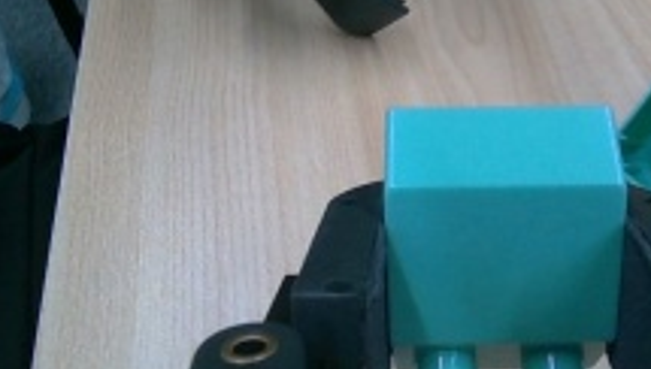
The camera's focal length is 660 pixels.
camera to the spot at pixel (292, 195) distance pls The spot at pixel (292, 195) sits about 18.2cm away.
Distance of the teal building block at (504, 234) from the lens? 8.6cm, roughly.
If I'm looking through this camera, how far away is the spot at pixel (34, 4)? The spot at pixel (34, 4) sits about 131.3cm away.
The spot at pixel (65, 77): more than 87cm from the lens or not? True or false? true
How far is the teal building block at (504, 234) to the spot at pixel (292, 195)? The distance is about 10.1cm.
Let me know the depth of the spot at pixel (37, 300). 24.1cm, roughly.
